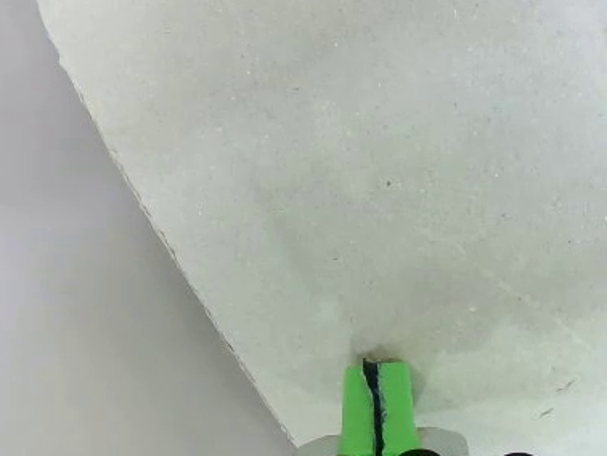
Operator: Which has more distance from the camera: point x=278, y=445 or point x=342, y=63?
(1) point x=342, y=63 (2) point x=278, y=445
Robot: 2
Operator: Camera-wise, point x=180, y=326 or point x=437, y=243, which is closer?
(1) point x=180, y=326 (2) point x=437, y=243
Robot: 2
Operator: distance from camera to point x=537, y=317?
(1) 12.9 cm (2) 7.9 cm
Robot: 1
Operator: the depth at point x=363, y=437?
(1) 43.4 cm (2) 6.1 cm (3) 11.7 cm (4) 22.6 cm
Robot: 3
Operator: What's the depth to point x=567, y=313?
(1) 25.2 cm (2) 12.6 cm
Robot: 2
Operator: What is the distance between point x=180, y=326 and point x=363, y=437, measured point to point?
(1) 26.8 cm (2) 13.2 cm
Robot: 2
